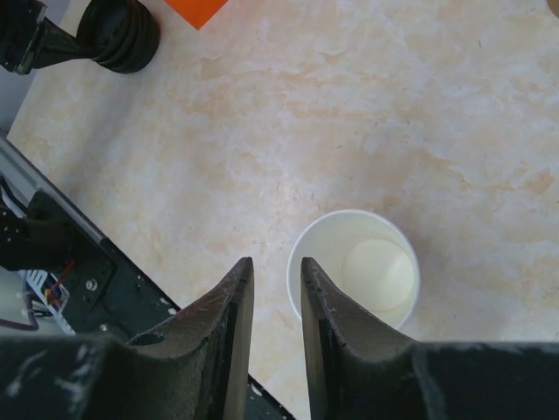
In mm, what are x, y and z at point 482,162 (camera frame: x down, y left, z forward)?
(-38, -163, 299)

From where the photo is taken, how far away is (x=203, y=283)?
40.3cm

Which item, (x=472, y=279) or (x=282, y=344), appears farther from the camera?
(x=282, y=344)

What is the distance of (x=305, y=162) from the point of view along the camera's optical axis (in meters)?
0.37

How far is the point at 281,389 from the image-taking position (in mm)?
348

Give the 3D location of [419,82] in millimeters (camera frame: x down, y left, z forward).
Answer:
(-112, -124, 330)

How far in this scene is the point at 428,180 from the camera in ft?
1.03

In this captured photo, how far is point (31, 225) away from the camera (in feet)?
1.47

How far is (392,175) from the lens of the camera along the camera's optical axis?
0.33 meters

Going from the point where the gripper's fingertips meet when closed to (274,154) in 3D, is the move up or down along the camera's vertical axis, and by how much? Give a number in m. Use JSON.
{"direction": "up", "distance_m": 0.078}

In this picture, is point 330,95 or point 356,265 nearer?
point 356,265

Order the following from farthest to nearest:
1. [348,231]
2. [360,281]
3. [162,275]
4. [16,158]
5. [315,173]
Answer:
1. [16,158]
2. [162,275]
3. [315,173]
4. [360,281]
5. [348,231]

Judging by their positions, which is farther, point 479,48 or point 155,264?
point 155,264

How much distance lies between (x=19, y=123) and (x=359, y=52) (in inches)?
21.54

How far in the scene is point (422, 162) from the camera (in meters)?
0.32

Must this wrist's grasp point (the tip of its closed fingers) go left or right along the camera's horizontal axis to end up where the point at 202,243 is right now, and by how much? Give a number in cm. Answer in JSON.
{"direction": "left", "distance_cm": 8.3}

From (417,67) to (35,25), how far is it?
0.37 m

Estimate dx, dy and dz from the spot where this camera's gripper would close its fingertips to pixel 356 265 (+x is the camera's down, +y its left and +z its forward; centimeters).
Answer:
(2.8, -6.9, 18.4)

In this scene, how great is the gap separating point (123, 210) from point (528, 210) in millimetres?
429

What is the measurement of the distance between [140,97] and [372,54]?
0.977 ft

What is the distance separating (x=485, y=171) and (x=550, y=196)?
4.8cm

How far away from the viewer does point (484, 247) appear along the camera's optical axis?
290mm

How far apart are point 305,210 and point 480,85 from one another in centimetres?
18.4

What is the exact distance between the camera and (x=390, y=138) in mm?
335

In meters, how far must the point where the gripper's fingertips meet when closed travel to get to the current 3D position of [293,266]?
0.12

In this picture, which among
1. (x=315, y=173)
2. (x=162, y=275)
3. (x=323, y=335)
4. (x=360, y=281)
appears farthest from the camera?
(x=162, y=275)

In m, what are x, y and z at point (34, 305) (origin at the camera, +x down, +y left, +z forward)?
(0.131, 0.335, 0.518)
